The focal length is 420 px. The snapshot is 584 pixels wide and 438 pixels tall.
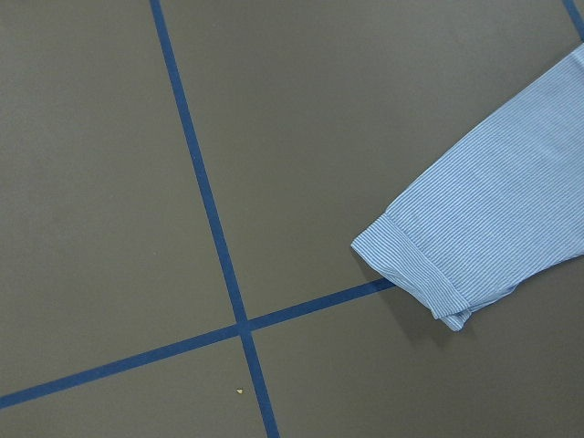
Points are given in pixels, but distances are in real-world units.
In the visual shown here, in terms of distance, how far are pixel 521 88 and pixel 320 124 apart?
7.80 inches

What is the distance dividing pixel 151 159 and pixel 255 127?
0.341 feet

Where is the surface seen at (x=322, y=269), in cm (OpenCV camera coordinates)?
(2.7, 4.3, 38.3)

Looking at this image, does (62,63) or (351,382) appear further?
(62,63)

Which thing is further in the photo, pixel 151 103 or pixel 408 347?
pixel 151 103

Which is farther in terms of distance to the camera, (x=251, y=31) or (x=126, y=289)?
(x=251, y=31)

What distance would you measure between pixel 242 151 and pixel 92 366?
23.5 centimetres

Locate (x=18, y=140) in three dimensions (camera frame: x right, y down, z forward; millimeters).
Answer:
(-267, -79, 413)

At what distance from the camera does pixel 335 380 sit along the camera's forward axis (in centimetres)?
36.5

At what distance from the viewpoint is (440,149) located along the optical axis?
40.2 centimetres

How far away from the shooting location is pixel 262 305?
379 mm

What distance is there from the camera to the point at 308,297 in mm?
379

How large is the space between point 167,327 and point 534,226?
342 millimetres

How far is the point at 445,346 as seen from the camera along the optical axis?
1.209ft

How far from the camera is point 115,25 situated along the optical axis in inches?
17.07

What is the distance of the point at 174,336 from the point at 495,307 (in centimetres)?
28.4

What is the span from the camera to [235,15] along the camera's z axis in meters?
0.432

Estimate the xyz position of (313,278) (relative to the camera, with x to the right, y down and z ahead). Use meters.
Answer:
(0.019, 0.052, 0.382)

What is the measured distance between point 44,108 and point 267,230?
0.255 meters

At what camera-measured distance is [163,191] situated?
40.0 centimetres

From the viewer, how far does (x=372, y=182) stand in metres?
0.397
